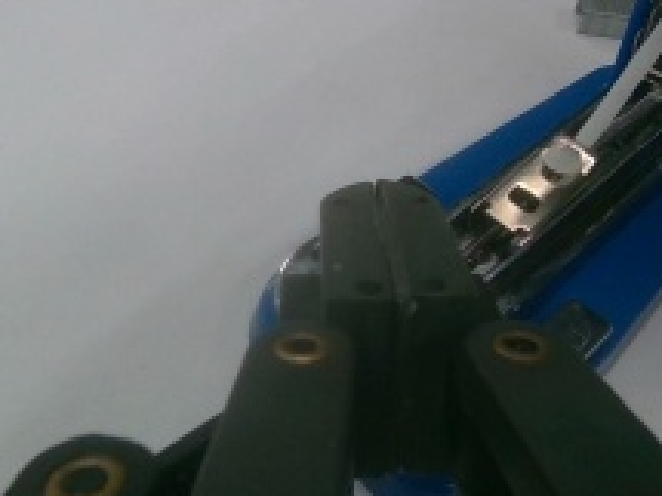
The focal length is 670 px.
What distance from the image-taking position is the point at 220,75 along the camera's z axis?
0.192 meters

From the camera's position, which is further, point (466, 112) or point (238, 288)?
point (466, 112)

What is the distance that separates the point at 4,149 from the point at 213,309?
0.076m

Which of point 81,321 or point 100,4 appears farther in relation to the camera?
point 100,4

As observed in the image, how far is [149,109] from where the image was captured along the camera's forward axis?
0.595 ft

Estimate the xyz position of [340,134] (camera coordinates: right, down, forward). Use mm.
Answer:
(2, -31, 179)

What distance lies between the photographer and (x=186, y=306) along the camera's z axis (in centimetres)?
14.3

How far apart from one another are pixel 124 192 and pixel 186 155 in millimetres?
19

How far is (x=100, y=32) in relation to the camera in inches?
7.95

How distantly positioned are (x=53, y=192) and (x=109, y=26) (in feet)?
0.231

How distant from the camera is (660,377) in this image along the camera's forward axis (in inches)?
5.48

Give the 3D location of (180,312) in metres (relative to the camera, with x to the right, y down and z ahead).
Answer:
(-0.032, 0.014, 0.142)

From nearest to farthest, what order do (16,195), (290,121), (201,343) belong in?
1. (201,343)
2. (16,195)
3. (290,121)

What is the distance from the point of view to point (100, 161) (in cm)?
16.8

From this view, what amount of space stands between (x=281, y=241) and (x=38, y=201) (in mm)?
60

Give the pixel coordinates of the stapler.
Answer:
[641, 238]

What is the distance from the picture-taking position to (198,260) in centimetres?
15.1

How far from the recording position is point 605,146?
0.444ft
